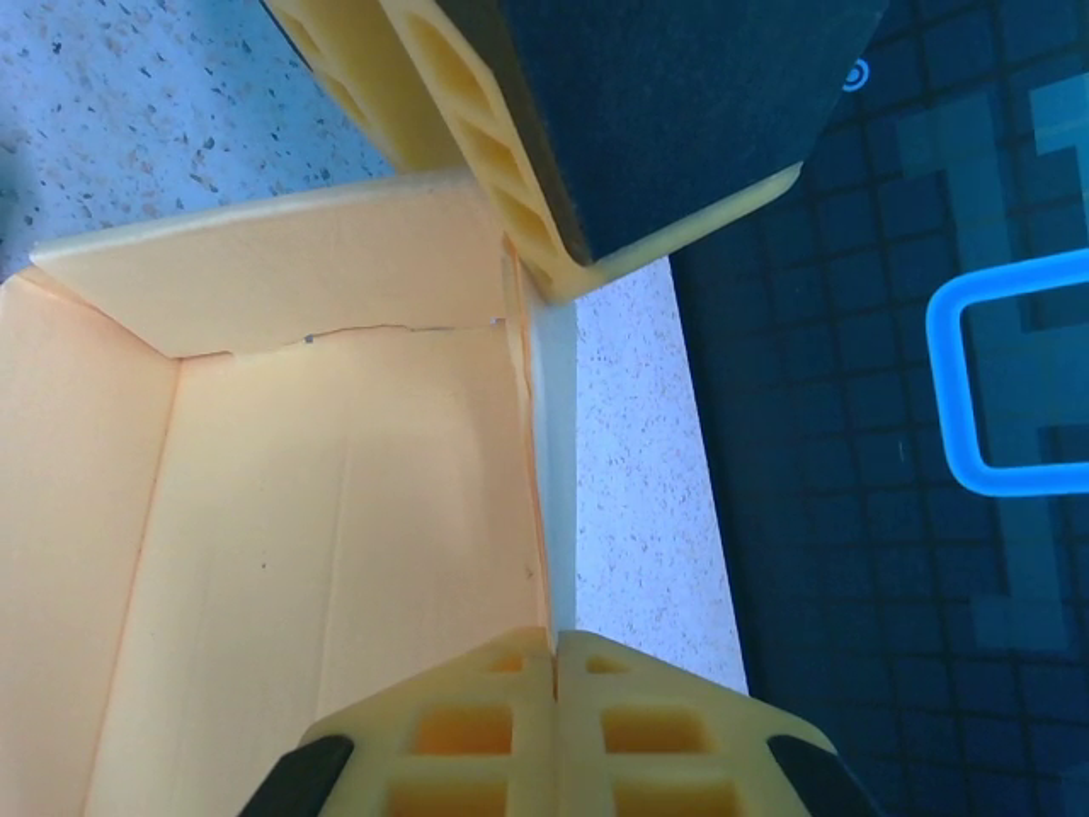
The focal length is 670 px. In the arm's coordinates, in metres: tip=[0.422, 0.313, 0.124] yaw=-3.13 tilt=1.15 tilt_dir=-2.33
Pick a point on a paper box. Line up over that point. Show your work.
Paper box: pixel (290, 480)
Where the gripper would land: (167, 636)
Gap right in the picture ≈ 0.010 m
Gap up in the picture ≈ 0.035 m
Picture right, in the arm's axes = (cos(yaw), sin(yaw)) = (cos(-3.13), sin(-3.13)) = (-1.000, -0.012)
Picture up, in the arm's axes = (-sin(yaw), cos(yaw)) = (0.012, -1.000)
Move = gap right × picture right + gap up × picture up = 0.010 × (-1.000, -0.012) + 0.035 × (0.012, -1.000) = (-0.010, -0.035) m
Target = tip + move = (0.422, 0.313) + (-0.010, -0.035) = (0.412, 0.278) m
Distance to move = √((-0.010)² + (-0.035)²) = 0.036 m
Lined up before the move (within 0.02 m)? 0.036 ≥ 0.02, so no
